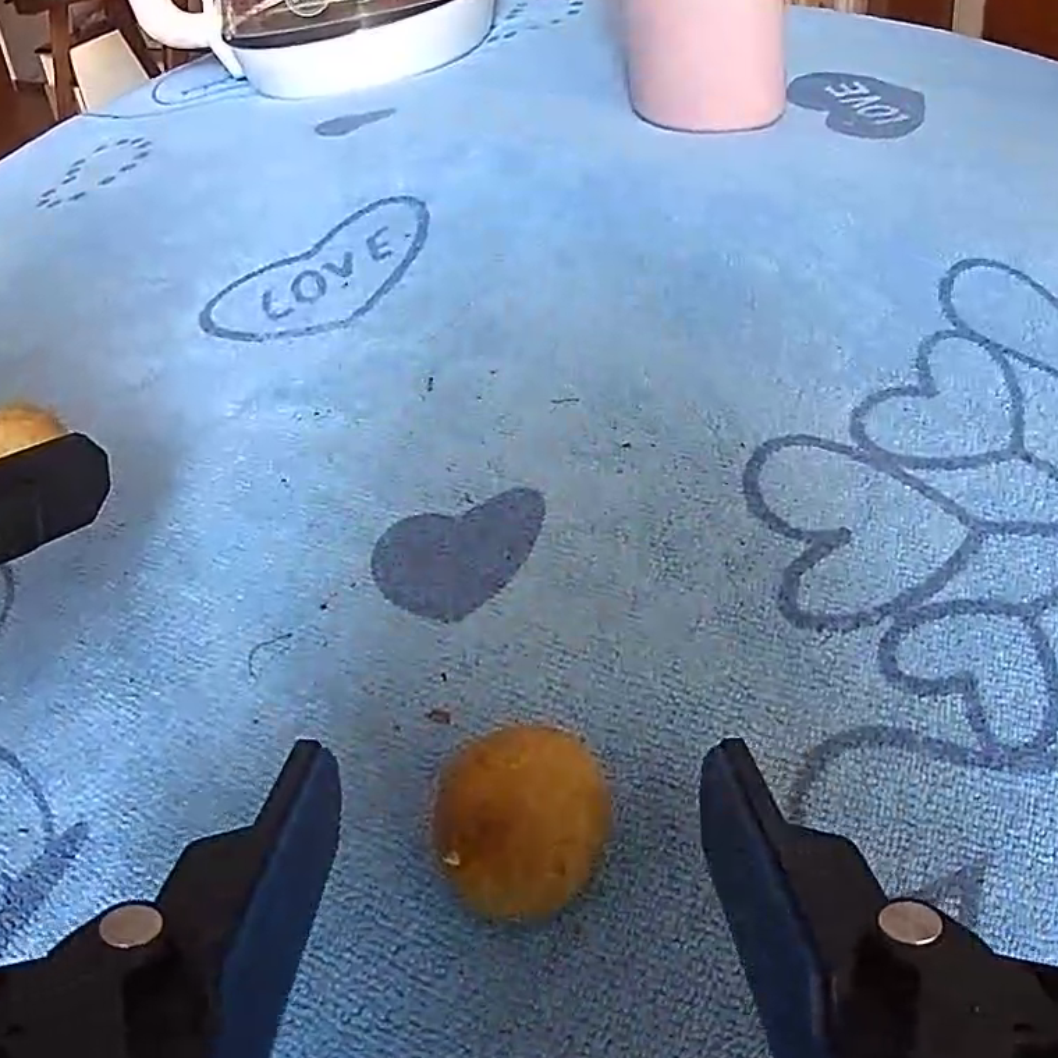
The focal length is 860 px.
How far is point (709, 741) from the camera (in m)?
0.140
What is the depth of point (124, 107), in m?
0.410
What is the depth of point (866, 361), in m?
0.197
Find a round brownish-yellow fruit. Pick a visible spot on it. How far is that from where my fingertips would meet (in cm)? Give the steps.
Where the fingertips would meet: pixel (520, 782), depth ≈ 12.9 cm
Round brownish-yellow fruit: pixel (518, 824), depth ≈ 11.3 cm
Ahead = object depth - fingertip depth = 11.3 - 12.9 = -1.6 cm
Right of the fingertips ≈ 0.0 cm
Down from the fingertips ≈ 0.2 cm
Straight-line distance = √(ahead² + right² + down²) = √((-1.6)² + 0.0² + 0.2²) = 1.6 cm
